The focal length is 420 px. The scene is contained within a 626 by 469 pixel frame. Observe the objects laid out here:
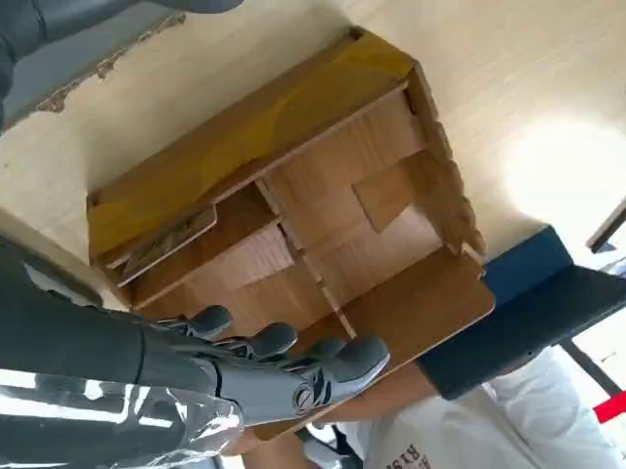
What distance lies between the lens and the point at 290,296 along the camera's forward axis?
317 millimetres

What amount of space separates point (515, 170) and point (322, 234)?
0.286 metres

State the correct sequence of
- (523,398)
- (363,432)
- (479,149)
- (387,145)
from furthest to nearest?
(363,432), (523,398), (479,149), (387,145)

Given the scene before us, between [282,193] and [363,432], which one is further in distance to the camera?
[363,432]

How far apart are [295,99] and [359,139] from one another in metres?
0.045

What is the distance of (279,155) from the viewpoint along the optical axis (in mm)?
227

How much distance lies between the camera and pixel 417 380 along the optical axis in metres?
0.656

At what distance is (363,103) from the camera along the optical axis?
0.759 ft

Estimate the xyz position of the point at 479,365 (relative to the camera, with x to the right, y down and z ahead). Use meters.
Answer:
(0.181, 0.144, 0.477)

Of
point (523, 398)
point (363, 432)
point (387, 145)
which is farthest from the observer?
point (363, 432)

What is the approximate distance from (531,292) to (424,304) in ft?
1.020

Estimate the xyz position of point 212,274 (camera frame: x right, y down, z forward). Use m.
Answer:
(-0.067, 0.026, 0.276)

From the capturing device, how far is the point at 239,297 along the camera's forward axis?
30.5 cm

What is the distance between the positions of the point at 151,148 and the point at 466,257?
23.8 centimetres

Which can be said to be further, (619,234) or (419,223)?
(619,234)

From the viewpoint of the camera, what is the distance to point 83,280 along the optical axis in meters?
0.304

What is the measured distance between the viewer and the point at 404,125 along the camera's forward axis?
25.6 cm

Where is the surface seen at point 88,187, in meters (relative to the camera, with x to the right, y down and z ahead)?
(-0.152, -0.032, 0.273)

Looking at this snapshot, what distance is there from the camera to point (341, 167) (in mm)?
263

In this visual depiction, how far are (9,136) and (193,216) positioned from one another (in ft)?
0.401

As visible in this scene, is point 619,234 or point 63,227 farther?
point 619,234

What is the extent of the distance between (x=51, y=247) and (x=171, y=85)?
14.5cm

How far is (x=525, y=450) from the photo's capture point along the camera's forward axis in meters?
0.708
